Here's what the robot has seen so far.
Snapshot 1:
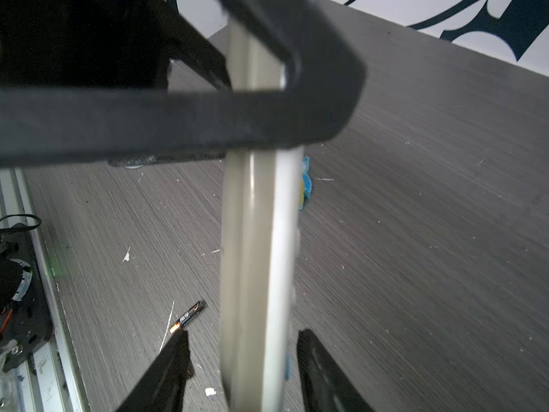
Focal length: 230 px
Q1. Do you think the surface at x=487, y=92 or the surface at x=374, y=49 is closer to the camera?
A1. That would be the surface at x=487, y=92.

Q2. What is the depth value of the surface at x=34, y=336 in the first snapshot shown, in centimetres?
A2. Maybe 24.7 centimeters.

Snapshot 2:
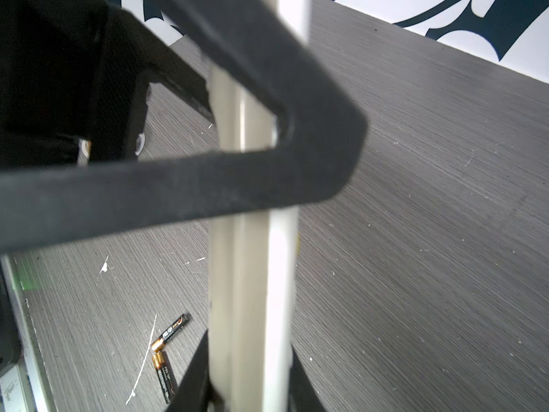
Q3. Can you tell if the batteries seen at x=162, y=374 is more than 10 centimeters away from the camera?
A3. Yes

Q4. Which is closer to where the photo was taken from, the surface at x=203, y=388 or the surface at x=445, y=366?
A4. Should be the surface at x=203, y=388.

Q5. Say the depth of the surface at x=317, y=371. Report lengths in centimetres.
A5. It's roughly 22.7 centimeters from the lens.

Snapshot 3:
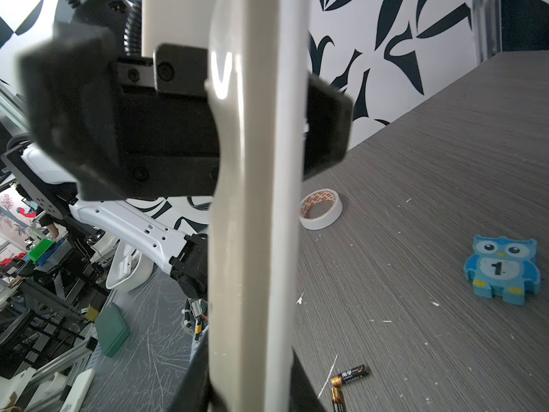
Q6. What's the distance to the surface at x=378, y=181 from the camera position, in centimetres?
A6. Approximately 50.2 centimeters.

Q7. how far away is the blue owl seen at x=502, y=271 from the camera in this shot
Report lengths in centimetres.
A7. It's roughly 28.2 centimeters from the lens.

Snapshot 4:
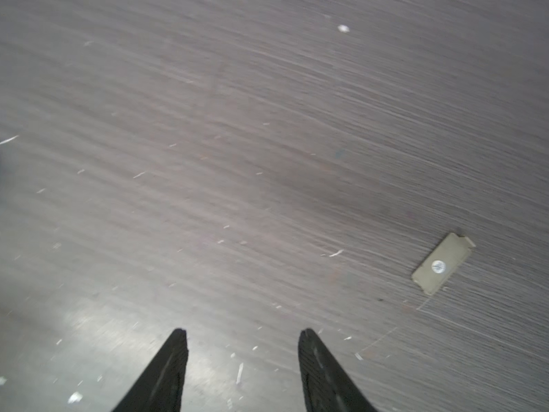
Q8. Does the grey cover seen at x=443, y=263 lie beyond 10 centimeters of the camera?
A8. Yes

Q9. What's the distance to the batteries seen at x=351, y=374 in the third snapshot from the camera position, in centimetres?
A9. The camera is 28.5 centimeters from the batteries seen at x=351, y=374 in the third snapshot.

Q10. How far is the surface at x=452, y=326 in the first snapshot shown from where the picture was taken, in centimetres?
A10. Close to 24.8 centimeters.

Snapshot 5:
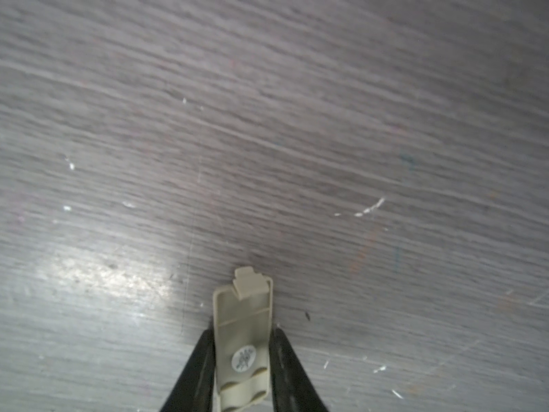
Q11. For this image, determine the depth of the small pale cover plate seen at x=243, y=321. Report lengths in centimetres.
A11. Roughly 8.6 centimeters.

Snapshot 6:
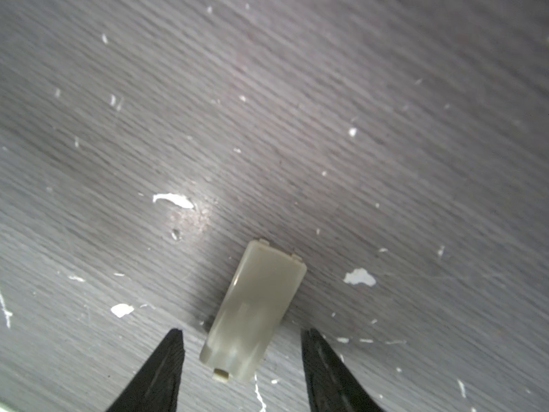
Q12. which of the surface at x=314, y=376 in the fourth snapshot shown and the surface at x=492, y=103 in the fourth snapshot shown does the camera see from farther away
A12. The surface at x=492, y=103 in the fourth snapshot shown is deeper.

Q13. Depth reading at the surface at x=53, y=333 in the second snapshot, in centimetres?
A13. The camera is 23.9 centimeters from the surface at x=53, y=333 in the second snapshot.

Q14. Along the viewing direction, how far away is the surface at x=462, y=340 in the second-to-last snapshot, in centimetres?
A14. It's 11.7 centimeters away.

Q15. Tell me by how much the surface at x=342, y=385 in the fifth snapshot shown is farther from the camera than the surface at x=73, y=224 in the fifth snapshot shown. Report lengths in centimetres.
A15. Roughly 3.8 centimeters.

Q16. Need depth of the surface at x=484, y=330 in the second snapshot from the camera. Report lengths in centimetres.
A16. Somewhere near 24.4 centimeters.

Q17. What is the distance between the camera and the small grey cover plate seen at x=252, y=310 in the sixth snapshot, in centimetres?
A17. Depth: 9.1 centimeters.

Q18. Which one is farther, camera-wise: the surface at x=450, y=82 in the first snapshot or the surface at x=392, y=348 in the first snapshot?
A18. I'd go with the surface at x=450, y=82 in the first snapshot.

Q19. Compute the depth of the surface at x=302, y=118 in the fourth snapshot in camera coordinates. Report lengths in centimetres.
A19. About 23.4 centimeters from the camera.

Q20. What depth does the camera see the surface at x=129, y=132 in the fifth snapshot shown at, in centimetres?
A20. Close to 7.2 centimeters.

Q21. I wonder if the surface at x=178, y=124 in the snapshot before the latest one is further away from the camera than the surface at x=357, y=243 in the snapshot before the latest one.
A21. No

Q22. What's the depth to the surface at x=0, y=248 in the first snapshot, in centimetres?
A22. I'd say 29.4 centimeters.

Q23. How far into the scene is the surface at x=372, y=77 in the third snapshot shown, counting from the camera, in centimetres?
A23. I'd estimate 63.7 centimeters.

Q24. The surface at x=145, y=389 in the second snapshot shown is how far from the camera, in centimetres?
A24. About 21.8 centimeters from the camera.

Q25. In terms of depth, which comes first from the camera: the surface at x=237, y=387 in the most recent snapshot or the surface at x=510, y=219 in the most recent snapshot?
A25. Pretty sure it's the surface at x=510, y=219 in the most recent snapshot.

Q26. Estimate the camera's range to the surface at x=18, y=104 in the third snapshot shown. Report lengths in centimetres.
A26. The camera is 49.6 centimeters from the surface at x=18, y=104 in the third snapshot shown.

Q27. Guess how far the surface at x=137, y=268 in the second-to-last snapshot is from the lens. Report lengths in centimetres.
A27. It's 8.3 centimeters away.

